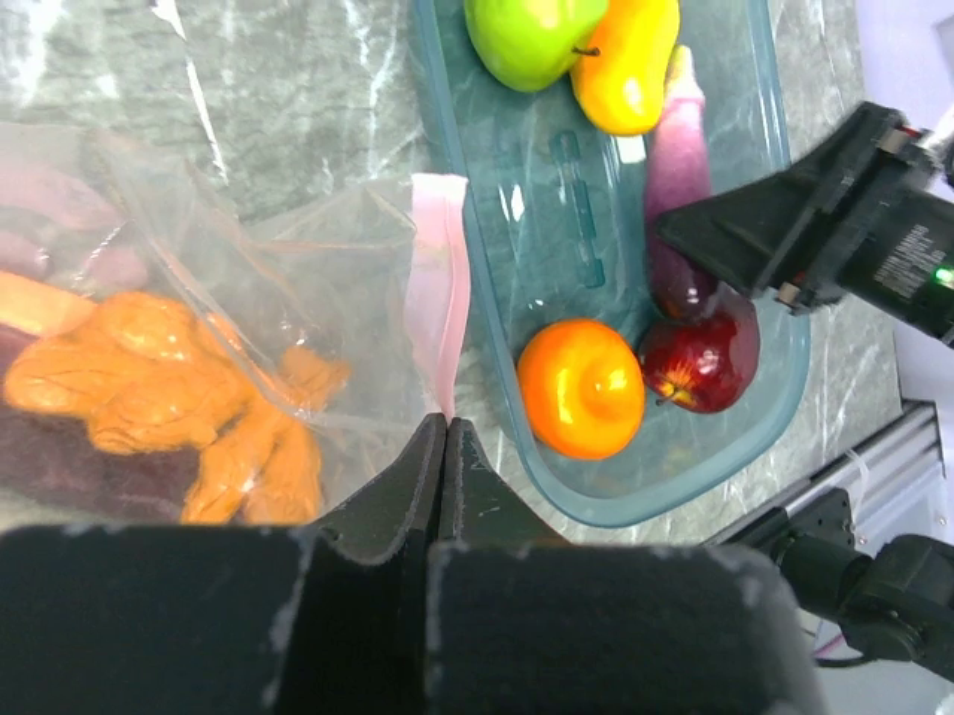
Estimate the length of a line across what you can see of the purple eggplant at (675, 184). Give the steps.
Actual size ≈ 3.9 cm
Edge pixels: (645, 187), (710, 182)
Size in the image = √((710 - 645)² + (187 - 182)²) = 65 px
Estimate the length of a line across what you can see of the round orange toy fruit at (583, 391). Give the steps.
Actual size ≈ 8.4 cm
Edge pixels: (565, 320), (600, 457)
Size in the image = √((600 - 565)² + (457 - 320)²) = 141 px
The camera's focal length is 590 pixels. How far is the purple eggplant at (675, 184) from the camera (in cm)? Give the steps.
Distance = focal length × actual size / size in the image = 590 × 3.9 / 65 = 35.4 cm
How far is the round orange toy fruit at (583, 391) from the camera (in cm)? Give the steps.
Distance = focal length × actual size / size in the image = 590 × 8.4 / 141 = 35.1 cm
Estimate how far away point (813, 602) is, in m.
0.466
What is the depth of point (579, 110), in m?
0.395
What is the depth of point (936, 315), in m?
0.267
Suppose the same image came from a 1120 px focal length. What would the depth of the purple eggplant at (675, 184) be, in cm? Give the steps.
Distance = focal length × actual size / size in the image = 1120 × 3.9 / 65 = 67.2 cm
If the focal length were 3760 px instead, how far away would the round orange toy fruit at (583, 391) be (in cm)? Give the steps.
Distance = focal length × actual size / size in the image = 3760 × 8.4 / 141 = 224.0 cm
